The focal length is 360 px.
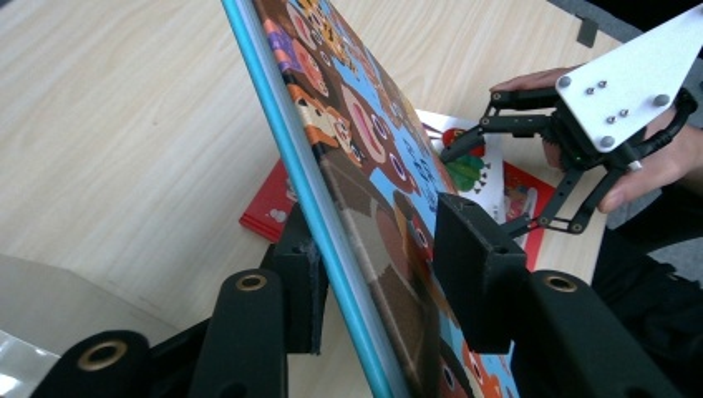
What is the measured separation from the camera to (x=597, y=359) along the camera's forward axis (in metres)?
0.054

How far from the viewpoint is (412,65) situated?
1.272 ft

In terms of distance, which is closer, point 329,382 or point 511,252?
point 511,252

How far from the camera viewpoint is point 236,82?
34.4cm

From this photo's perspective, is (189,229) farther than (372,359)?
Yes

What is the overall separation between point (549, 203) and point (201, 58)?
334 mm

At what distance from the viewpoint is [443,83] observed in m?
0.387

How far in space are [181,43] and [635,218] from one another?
0.683m

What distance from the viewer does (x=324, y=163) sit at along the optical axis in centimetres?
8.1

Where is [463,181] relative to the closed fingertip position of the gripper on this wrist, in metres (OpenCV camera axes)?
(0.090, -0.023, 0.207)

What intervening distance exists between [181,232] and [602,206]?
12.79 inches

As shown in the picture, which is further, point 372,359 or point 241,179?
point 241,179

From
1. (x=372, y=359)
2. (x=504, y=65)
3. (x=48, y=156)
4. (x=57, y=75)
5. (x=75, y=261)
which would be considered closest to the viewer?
(x=372, y=359)

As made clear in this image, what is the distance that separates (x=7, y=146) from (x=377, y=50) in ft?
1.117

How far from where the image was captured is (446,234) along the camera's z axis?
10.3 centimetres

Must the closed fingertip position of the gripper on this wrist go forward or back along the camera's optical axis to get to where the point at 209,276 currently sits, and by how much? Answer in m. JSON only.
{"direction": "forward", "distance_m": 0.168}

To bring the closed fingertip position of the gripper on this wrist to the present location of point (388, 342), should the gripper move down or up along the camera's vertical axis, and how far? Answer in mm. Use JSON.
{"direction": "down", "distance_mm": 21}

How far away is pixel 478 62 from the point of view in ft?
1.328

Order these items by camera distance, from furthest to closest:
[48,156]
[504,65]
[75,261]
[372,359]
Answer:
[504,65], [48,156], [75,261], [372,359]

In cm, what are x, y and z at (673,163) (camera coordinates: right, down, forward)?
(24.6, -2.7, 27.3)

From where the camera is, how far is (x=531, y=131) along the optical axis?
0.927ft

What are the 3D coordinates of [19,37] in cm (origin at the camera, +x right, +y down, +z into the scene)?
(-29.8, -14.5, 32.1)

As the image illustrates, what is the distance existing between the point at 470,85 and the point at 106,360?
40.4 centimetres

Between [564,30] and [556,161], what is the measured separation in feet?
0.804

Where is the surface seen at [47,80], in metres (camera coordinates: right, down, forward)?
(-0.266, -0.104, 0.312)

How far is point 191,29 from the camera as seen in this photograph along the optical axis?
1.165ft

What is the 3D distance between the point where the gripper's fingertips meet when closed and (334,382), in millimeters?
207
